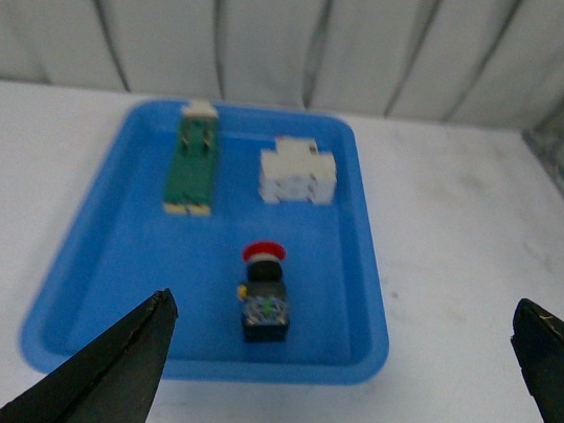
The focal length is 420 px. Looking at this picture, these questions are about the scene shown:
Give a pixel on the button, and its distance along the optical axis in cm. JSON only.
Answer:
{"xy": [264, 295], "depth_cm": 30.7}

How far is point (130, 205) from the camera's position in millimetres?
411

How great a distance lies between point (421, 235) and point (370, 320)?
0.146 meters

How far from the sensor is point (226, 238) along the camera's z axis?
39.7cm

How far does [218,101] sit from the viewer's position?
1.846 feet

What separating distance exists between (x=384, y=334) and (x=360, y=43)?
34.2cm

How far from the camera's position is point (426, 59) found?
50.3 cm

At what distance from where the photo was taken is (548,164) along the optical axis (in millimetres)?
531

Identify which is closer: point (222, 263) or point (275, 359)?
point (275, 359)

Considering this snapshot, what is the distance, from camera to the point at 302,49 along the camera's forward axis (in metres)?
0.503

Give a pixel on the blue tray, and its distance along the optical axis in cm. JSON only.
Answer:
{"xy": [103, 264], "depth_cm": 36.2}

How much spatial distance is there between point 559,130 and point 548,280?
0.246m

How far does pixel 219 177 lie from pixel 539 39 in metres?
0.403

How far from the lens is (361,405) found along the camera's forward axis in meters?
0.304

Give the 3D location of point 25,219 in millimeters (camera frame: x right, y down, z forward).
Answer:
(-233, 7, 387)

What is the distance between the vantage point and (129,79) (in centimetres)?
54.2

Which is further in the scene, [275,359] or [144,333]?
[275,359]

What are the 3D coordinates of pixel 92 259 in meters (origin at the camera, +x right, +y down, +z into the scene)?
(-0.159, 0.040, 0.357)

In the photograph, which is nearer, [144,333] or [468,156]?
[144,333]
